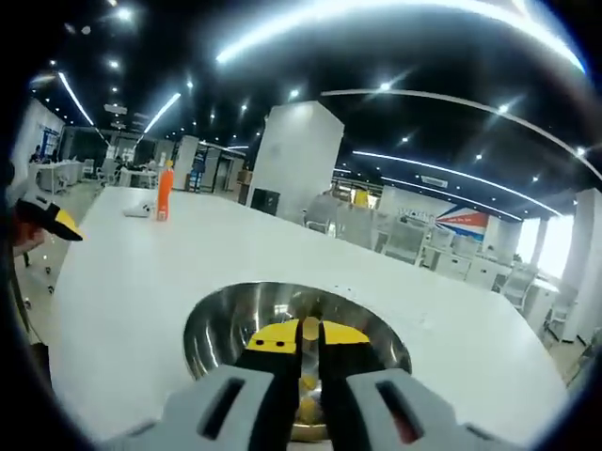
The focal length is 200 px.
Where in the image can you see the bowl? Answer in JSON.
=> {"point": [226, 323]}
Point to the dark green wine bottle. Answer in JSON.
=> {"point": null}
depth of pixel (312,155)
Use feet. Answer in JSON.
=> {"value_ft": 10}
How far from the camera would you say the white pillar located at (293,160) is? Use feet. Answer in JSON.
=> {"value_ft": 10}
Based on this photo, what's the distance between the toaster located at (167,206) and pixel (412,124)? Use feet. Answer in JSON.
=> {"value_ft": null}
Point to any table stand white desks. Answer in JSON.
=> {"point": [453, 265]}
